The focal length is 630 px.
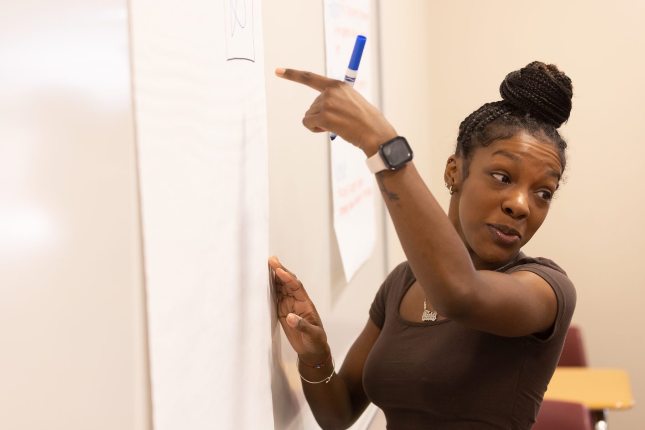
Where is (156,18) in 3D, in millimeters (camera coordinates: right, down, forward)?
(-163, -193, 616)

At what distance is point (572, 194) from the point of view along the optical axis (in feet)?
10.1

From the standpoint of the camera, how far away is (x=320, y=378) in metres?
1.11

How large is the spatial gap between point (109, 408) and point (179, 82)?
0.33 m

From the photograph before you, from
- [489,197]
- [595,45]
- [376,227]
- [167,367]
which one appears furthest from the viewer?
[595,45]

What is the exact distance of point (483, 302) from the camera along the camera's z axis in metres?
0.80

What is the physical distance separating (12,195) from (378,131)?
46 centimetres

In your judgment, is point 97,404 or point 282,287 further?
point 282,287

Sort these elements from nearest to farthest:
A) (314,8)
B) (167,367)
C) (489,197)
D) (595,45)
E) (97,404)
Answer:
(97,404) → (167,367) → (489,197) → (314,8) → (595,45)

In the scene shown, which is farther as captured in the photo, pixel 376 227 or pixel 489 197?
pixel 376 227

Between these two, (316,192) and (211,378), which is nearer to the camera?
(211,378)

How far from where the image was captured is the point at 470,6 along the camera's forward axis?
3169mm

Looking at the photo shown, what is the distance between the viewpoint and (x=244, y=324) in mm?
860

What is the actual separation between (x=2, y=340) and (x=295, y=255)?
0.73 meters

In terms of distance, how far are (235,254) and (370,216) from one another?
0.95 m

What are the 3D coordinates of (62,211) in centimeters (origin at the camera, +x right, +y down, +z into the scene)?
(-20, 0, 48)

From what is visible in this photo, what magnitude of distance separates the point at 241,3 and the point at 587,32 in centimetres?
263

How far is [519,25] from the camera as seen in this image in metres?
3.09

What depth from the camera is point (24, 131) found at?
0.44m

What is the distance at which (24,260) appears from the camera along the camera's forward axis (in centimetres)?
44

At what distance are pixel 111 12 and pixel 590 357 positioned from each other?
10.2ft

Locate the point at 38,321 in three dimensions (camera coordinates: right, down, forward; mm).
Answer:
(-208, 78, 457)

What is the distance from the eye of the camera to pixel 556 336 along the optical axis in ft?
3.18
